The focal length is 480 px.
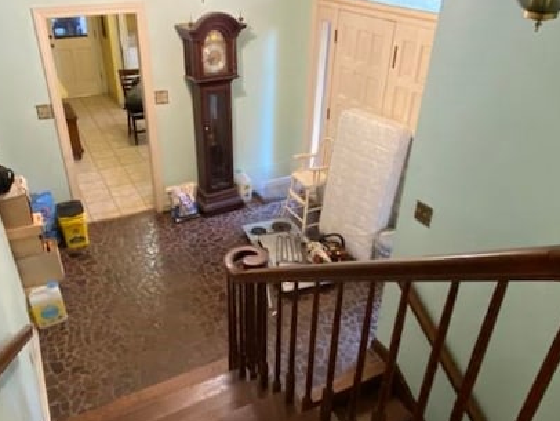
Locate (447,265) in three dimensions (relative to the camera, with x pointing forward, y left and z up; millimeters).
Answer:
(1135, -383, -128)

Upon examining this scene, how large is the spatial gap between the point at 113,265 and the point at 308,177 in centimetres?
203

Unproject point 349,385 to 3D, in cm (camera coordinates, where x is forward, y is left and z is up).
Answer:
(280, -40, -102)

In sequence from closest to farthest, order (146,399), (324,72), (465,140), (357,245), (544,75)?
(544,75) < (465,140) < (146,399) < (357,245) < (324,72)

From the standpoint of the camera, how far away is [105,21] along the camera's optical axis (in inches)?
303

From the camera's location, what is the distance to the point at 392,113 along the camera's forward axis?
165 inches

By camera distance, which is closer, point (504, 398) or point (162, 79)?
point (504, 398)

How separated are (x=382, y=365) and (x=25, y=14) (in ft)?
12.6

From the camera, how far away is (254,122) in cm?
525

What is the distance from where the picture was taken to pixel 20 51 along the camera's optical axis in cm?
395

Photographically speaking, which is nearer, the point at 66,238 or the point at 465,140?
the point at 465,140

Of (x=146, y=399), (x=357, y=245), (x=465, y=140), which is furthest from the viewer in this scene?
(x=357, y=245)

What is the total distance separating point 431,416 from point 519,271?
213 centimetres

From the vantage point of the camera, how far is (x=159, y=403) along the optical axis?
8.33ft

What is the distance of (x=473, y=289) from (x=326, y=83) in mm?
3183

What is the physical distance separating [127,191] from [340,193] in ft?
8.59

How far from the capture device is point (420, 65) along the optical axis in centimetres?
380

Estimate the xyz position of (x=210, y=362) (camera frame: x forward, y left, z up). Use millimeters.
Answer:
(3335, 496, -1073)

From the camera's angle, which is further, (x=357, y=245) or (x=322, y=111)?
(x=322, y=111)

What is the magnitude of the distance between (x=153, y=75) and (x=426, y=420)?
3.65m

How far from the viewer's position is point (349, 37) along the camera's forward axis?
453 cm

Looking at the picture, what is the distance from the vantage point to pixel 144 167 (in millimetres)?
6090

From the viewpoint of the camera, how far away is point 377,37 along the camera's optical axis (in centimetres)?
420
